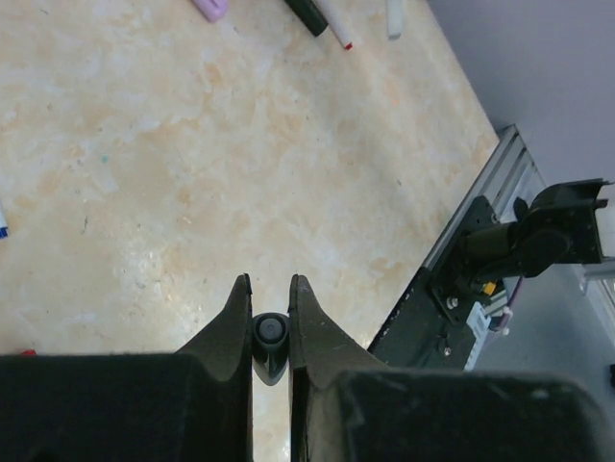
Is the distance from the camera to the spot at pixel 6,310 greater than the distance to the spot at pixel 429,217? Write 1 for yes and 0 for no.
0
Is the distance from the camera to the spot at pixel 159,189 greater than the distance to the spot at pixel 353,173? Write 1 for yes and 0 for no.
0
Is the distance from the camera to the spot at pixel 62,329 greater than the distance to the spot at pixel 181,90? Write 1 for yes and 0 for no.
0
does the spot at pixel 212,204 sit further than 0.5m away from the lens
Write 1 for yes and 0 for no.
0
